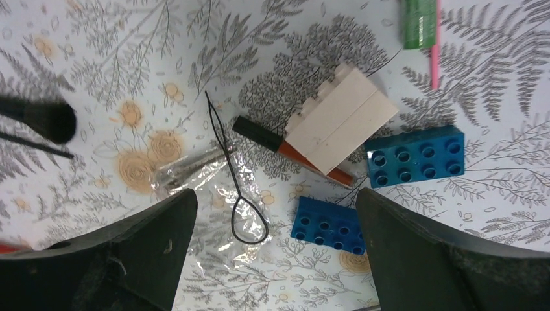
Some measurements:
Q1. Would the hand remain short of the pale pink stick at (434, 53) following a 10 cm forward move along its axis? Answer yes or no.
A1. no

Q2. how far left or right do the fingers have to go to be in line with the pale pink stick at (434, 53)
A2. Best guess: 10.2 cm right.

